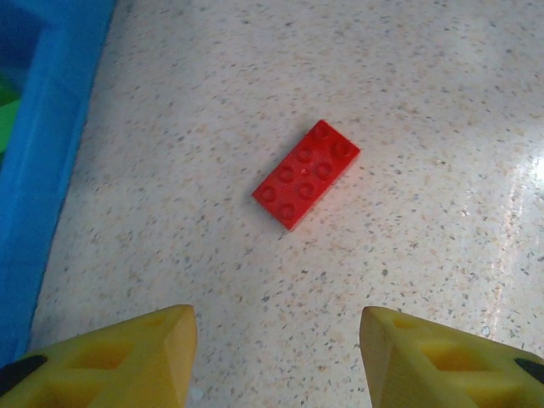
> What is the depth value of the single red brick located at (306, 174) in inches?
7.7 inches
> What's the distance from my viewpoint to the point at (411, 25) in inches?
8.7 inches
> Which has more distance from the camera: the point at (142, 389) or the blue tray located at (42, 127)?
the blue tray located at (42, 127)
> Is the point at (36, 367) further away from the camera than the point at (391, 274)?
no
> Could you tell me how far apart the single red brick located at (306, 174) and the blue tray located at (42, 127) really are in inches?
6.2 inches
